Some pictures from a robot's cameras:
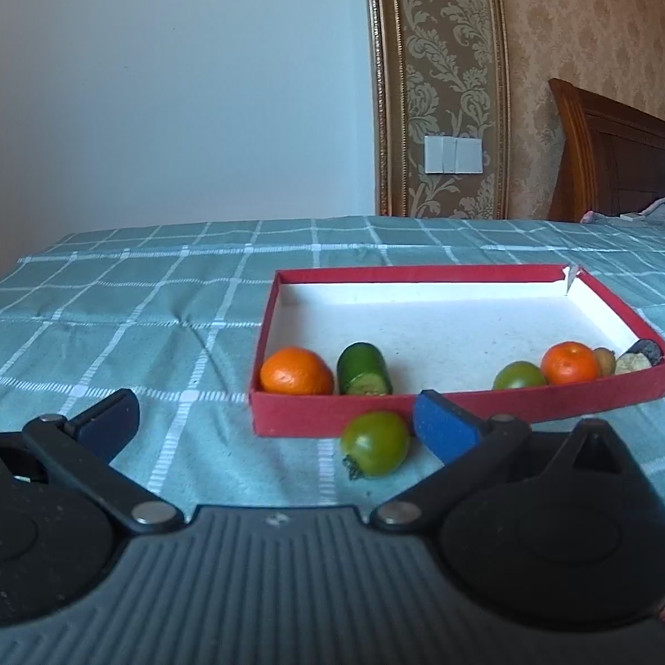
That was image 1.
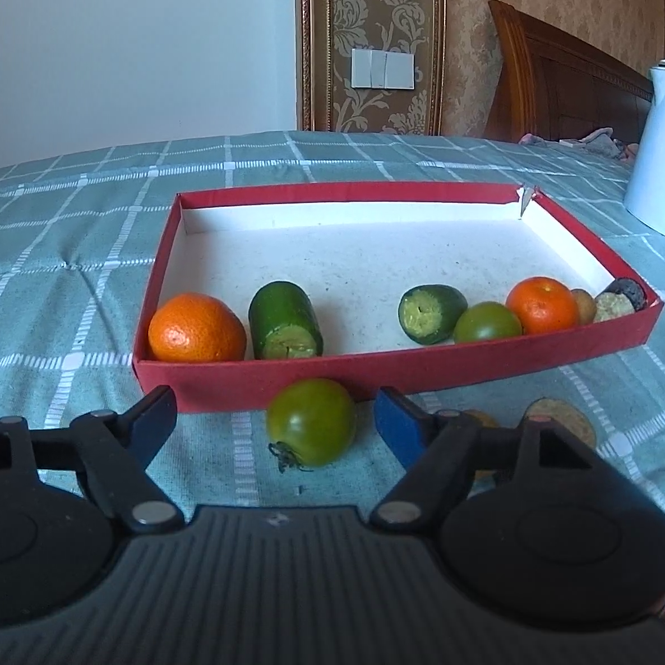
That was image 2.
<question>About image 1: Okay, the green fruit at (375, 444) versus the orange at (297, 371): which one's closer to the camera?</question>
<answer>green fruit</answer>
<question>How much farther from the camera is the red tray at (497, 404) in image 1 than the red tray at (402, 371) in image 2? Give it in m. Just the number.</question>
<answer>0.036</answer>
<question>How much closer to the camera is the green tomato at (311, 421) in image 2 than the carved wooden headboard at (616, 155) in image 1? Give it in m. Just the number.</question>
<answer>0.822</answer>
